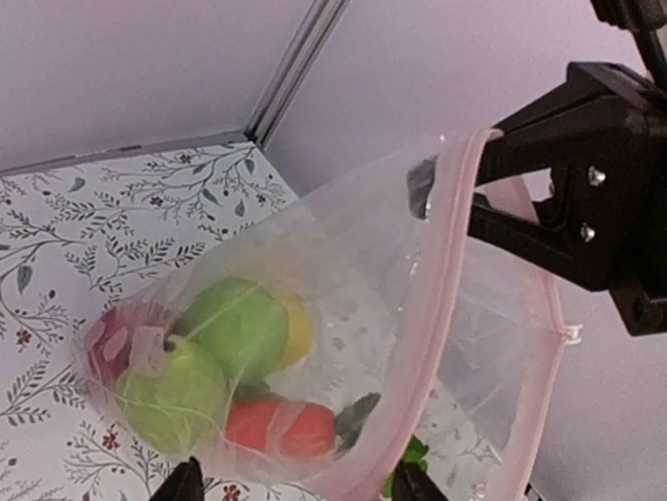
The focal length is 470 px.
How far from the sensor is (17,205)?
388 mm

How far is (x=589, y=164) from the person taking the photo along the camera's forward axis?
0.423 feet

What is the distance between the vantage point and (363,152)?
61.3 cm

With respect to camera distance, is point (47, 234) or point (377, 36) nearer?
point (47, 234)

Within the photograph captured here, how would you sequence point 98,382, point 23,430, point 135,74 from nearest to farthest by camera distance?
point 23,430 < point 98,382 < point 135,74

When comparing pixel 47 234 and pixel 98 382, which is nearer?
pixel 98 382

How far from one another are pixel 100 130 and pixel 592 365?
652 mm

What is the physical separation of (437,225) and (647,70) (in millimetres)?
98

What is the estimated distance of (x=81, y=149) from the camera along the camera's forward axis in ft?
1.60

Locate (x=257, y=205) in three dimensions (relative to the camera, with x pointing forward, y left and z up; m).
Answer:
(0.576, 0.096, 0.057)

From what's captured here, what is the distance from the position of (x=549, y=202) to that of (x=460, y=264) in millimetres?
77

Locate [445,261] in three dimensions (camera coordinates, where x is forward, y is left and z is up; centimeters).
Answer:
(12.1, -3.0, -0.3)

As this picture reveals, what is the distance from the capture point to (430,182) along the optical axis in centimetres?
14.9

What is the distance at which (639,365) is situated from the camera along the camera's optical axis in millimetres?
462

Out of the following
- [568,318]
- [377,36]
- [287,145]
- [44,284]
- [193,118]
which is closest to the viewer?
[44,284]

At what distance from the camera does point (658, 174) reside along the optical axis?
123 mm

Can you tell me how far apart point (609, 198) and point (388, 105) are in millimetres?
475

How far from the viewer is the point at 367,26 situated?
1.825 ft

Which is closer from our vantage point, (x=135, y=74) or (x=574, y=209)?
(x=574, y=209)

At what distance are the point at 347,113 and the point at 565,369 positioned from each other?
437 millimetres

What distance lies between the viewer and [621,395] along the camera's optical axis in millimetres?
482

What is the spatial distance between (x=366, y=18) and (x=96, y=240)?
42.6cm

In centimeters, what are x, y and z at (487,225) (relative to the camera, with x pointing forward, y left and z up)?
(15.5, -5.3, 0.8)
